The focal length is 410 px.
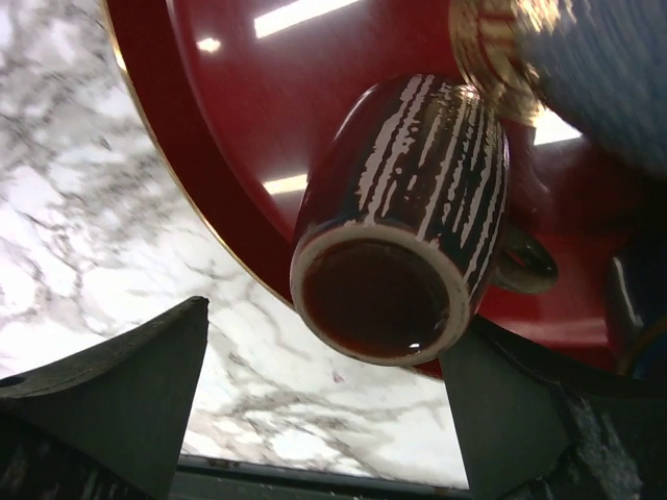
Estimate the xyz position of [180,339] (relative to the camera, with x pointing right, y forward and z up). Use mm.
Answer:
(-47, 123, -26)

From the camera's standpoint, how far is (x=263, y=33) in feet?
0.495

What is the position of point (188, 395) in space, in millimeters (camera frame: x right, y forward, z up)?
(-47, 129, -45)

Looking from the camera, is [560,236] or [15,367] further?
[15,367]

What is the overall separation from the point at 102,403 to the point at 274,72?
0.128m

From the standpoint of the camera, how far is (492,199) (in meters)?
0.102

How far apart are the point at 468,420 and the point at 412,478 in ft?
0.713

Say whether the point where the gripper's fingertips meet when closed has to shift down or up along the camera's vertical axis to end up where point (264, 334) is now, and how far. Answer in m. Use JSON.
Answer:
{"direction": "down", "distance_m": 0.031}

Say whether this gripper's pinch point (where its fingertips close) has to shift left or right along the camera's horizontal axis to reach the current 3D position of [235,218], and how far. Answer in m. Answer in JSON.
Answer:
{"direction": "left", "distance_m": 0.039}

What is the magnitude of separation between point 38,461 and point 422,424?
229mm

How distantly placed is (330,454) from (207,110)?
25.4 cm

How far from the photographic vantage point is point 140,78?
152 mm

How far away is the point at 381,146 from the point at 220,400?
263 mm

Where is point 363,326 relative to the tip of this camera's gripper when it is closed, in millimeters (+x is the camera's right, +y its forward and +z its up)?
(13, -46, 1)

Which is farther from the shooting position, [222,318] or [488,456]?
[222,318]

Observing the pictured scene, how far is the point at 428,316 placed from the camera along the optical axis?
9.5cm

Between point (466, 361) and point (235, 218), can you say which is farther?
point (235, 218)

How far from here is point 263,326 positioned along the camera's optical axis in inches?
9.70

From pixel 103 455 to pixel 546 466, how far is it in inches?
3.35

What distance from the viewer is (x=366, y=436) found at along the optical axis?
0.916 ft

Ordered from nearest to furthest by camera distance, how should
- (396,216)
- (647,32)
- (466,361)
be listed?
(647,32) < (396,216) < (466,361)

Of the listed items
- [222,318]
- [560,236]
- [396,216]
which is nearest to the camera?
[396,216]

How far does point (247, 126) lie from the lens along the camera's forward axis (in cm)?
17.3

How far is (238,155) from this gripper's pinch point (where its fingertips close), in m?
0.080

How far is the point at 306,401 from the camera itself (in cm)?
27.6

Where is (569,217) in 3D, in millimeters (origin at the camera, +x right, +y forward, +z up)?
(91, 158, 14)

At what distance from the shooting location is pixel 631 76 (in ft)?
0.211
